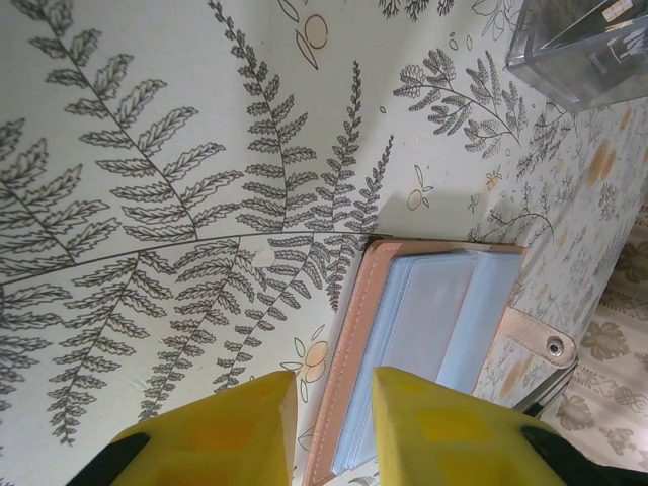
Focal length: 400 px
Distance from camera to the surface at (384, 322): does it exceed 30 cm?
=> No
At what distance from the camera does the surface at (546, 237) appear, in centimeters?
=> 28.7 cm
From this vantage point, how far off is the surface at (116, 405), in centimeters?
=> 9.1 cm
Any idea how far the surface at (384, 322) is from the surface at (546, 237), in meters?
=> 0.201 m
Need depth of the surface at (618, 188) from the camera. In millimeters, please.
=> 414 mm
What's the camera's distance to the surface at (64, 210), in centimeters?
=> 7.0 cm
